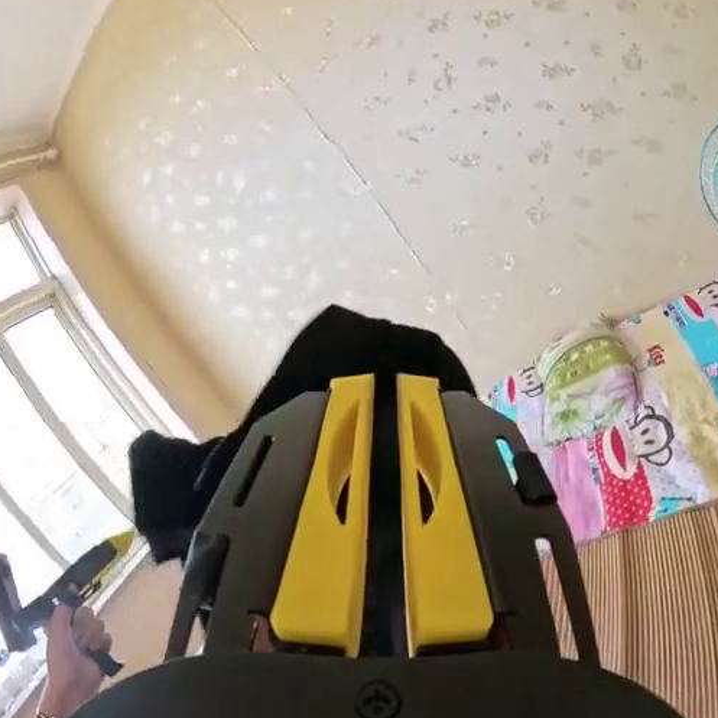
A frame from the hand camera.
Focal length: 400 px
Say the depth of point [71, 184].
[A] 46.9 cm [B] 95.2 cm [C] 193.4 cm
[C]
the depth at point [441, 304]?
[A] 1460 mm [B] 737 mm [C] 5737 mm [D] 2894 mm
[A]
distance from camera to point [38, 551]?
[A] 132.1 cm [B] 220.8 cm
[A]
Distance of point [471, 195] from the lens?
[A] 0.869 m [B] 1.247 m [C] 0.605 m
[B]
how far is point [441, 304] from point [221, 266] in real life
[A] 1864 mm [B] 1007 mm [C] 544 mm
[B]
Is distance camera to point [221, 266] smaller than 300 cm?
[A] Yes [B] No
[A]
